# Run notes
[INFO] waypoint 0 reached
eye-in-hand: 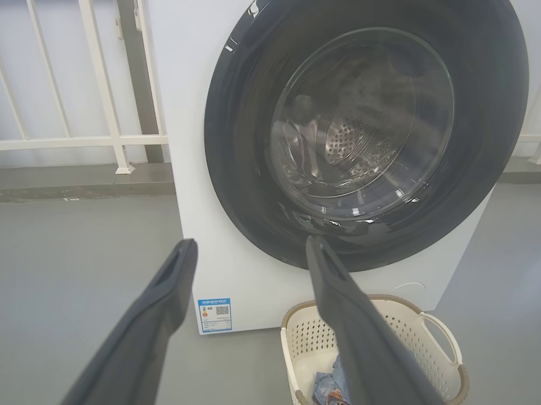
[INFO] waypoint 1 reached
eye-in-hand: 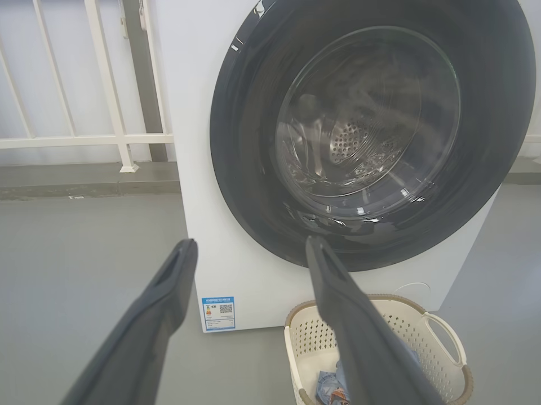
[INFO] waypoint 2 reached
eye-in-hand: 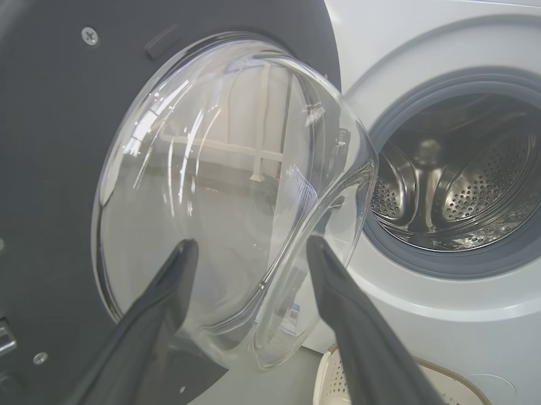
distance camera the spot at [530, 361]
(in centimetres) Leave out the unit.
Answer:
47.3
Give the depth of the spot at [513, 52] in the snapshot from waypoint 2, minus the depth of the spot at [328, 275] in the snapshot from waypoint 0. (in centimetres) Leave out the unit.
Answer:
24.9
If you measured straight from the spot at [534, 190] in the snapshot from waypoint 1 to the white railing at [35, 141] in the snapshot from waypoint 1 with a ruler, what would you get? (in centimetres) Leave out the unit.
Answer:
216.2
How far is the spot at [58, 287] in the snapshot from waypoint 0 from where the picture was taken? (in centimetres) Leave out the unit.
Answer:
69.8
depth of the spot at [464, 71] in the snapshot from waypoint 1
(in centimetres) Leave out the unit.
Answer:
38.4
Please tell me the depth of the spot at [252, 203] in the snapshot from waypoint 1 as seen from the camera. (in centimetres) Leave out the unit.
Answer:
42.6
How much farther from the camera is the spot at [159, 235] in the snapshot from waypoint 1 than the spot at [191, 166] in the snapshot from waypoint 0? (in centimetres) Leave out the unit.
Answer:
48.3
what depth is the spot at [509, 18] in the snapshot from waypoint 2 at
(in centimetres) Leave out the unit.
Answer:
32.6
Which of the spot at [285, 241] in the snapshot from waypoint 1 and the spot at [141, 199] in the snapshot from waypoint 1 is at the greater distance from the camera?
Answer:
spot at [141, 199] in the snapshot from waypoint 1
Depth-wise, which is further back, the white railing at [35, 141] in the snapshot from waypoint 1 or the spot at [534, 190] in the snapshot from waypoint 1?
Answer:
spot at [534, 190] in the snapshot from waypoint 1
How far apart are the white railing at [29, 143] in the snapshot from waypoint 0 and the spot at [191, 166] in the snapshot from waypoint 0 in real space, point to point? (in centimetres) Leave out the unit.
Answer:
98.9
